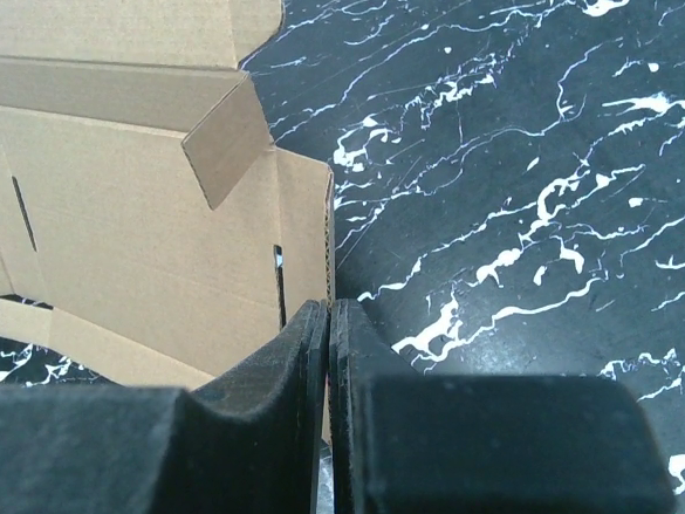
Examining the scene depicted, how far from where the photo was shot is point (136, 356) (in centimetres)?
28.4

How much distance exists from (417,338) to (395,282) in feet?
0.116

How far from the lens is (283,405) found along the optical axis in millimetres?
74

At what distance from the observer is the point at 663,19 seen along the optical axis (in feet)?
0.919

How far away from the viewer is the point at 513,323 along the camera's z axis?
24.9 centimetres

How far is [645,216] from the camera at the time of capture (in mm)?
248

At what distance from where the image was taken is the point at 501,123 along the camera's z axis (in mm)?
285

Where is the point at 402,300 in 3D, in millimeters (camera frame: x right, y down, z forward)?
(35, 25, 267)

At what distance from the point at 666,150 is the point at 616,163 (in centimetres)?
2.8

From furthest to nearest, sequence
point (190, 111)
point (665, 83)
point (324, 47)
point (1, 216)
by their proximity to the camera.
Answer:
point (324, 47) → point (1, 216) → point (665, 83) → point (190, 111)

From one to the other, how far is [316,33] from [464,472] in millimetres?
363

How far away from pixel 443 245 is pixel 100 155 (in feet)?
0.613

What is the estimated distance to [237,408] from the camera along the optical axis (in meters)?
0.065

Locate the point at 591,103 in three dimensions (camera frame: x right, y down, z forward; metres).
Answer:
(0.152, -0.094, 0.275)

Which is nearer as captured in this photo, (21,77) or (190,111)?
(190,111)

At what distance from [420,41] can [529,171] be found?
4.85 inches

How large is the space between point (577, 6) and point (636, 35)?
0.043 meters

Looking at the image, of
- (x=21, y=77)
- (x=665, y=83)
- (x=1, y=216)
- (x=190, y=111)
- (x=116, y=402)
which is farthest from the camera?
(x=1, y=216)

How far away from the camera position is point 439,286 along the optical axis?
26.5 centimetres

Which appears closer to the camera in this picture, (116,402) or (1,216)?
(116,402)

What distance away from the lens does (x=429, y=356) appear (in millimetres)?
254

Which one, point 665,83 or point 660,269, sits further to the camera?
point 665,83

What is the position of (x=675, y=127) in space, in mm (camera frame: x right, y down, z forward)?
(193, -75, 259)
